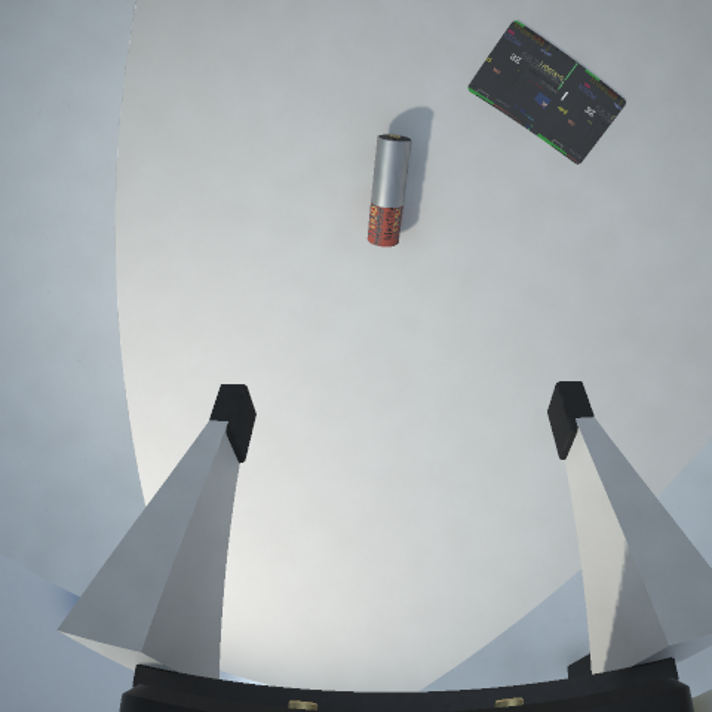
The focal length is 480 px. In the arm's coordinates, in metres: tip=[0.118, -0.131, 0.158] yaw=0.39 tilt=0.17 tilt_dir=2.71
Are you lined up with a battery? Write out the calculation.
Battery: at (389, 189)
Where the gripper would land: (435, 196)
Gap right in the picture ≈ -0.027 m
Gap up in the picture ≈ 0.010 m
Picture right, in the arm's axes = (cos(yaw), sin(yaw)) = (cos(0.39), sin(0.39)) = (0.925, 0.380)
Picture up, in the arm's axes = (-sin(yaw), cos(yaw)) = (-0.380, 0.925)
Move = gap right × picture right + gap up × picture up = -0.027 × (0.925, 0.380) + 0.010 × (-0.380, 0.925) = (-0.029, -0.001) m
Target = tip + move = (0.118, -0.131) + (-0.029, -0.001) = (0.089, -0.132) m
Length of the move = √((-0.029)² + (-0.001)²) = 0.029 m
Lined up (within 0.02 m)? 0.029 ≥ 0.02, so no
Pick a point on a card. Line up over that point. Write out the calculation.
Card: at (546, 92)
Where the gripper would land: (435, 196)
Gap right in the picture ≈ 0.065 m
Gap up in the picture ≈ 0.074 m
Picture right, in the arm's axes = (cos(yaw), sin(yaw)) = (cos(0.39), sin(0.39)) = (0.925, 0.380)
Picture up, in the arm's axes = (-sin(yaw), cos(yaw)) = (-0.380, 0.925)
Move = gap right × picture right + gap up × picture up = 0.065 × (0.925, 0.380) + 0.074 × (-0.380, 0.925) = (0.032, 0.093) m
Target = tip + move = (0.118, -0.131) + (0.032, 0.093) = (0.150, -0.038) m
Length of the move = √(0.032² + 0.093²) = 0.098 m
Lined up already (within 0.02 m)? 0.098 ≥ 0.02, so no
